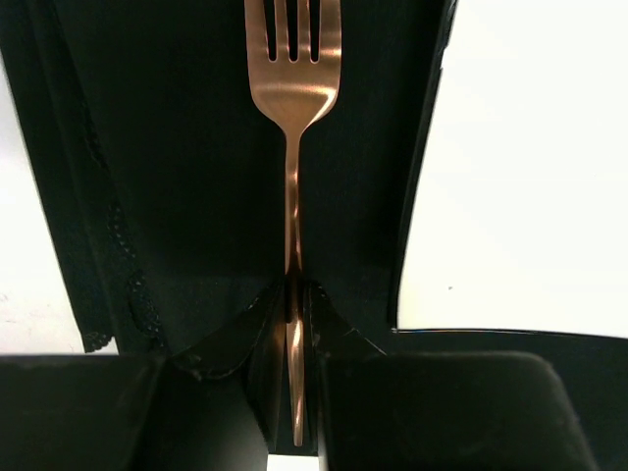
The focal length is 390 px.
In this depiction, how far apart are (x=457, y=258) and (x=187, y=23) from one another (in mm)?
111

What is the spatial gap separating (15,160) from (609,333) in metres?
0.23

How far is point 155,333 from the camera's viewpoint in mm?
179

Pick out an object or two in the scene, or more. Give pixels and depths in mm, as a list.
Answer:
- placemat (196, 196): 141 mm

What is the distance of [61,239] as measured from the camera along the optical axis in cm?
15.8

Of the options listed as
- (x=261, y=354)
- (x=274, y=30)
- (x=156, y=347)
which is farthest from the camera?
(x=156, y=347)

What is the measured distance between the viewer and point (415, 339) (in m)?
0.17

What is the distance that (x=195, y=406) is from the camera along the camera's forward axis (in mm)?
46

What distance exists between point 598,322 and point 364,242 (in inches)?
3.48

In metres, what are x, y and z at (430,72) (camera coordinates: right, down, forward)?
(0.031, -0.047, 0.105)

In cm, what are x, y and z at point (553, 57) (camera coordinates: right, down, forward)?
(6.6, -5.1, 10.5)

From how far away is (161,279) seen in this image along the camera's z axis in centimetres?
16.3

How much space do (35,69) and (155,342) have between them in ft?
0.40

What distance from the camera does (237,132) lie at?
127 mm

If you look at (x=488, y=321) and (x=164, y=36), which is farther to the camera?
(x=488, y=321)

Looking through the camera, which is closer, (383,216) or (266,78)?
(266,78)

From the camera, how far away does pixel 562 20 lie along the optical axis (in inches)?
3.97

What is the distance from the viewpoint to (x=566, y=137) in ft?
0.38
